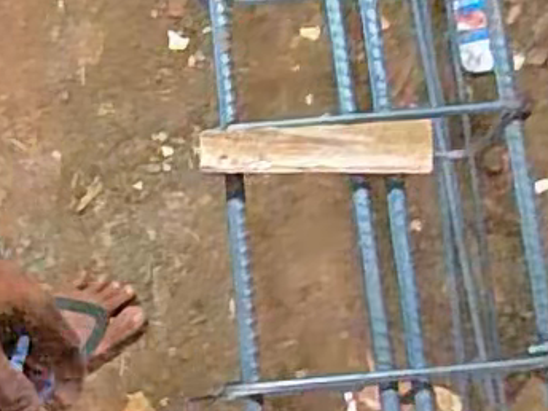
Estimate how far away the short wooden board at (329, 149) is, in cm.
55.7
